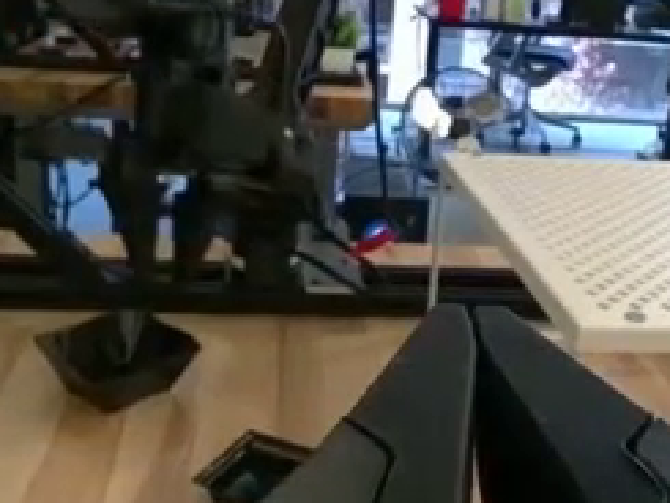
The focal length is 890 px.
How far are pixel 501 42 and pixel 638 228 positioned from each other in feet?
13.339

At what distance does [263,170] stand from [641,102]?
4490mm

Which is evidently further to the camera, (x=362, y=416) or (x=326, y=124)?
(x=326, y=124)

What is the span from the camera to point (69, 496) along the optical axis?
51.3cm

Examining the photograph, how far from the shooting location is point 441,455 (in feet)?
0.226

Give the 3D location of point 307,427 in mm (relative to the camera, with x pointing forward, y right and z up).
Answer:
(591, -17, -114)

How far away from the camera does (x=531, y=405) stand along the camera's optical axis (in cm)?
7.9

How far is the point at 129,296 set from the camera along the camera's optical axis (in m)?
0.739

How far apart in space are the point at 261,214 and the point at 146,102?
204 millimetres

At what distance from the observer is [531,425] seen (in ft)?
0.253

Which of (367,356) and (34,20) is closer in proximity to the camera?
(367,356)

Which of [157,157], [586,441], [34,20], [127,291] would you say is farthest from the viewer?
[34,20]

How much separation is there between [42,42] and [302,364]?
1.496 m

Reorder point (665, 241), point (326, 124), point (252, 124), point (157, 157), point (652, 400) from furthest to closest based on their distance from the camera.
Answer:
point (326, 124) → point (652, 400) → point (252, 124) → point (157, 157) → point (665, 241)

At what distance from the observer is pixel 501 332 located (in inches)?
3.76

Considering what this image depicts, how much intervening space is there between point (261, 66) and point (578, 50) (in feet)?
13.903

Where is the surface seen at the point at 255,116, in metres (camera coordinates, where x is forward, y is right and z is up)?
(0.604, -0.053, 0.092)

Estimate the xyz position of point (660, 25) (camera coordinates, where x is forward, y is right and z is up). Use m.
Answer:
(4.447, 1.694, 1.173)

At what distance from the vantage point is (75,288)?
2.427ft

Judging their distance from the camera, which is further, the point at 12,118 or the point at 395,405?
the point at 12,118

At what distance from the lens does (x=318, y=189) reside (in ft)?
2.368

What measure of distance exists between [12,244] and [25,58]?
3.532ft

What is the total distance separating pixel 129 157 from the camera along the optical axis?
552 millimetres
